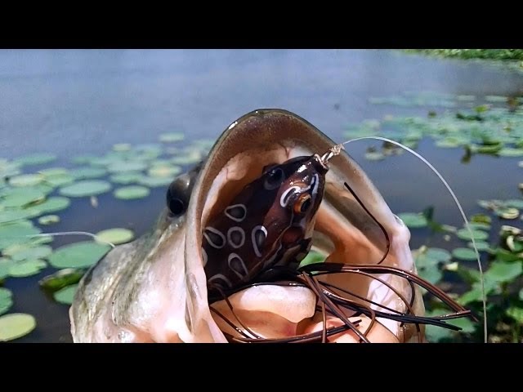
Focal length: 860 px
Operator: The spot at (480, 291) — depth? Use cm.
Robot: Roughly 218.2 centimetres from the viewpoint.
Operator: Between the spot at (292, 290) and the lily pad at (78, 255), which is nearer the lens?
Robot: It looks like the spot at (292, 290) is nearer.
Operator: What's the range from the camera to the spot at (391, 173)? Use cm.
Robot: It's 343.3 centimetres away.
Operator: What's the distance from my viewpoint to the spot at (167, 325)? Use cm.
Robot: The camera is 136.8 centimetres from the spot at (167, 325).
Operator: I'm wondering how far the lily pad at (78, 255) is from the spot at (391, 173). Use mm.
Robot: Around 1368 millimetres.
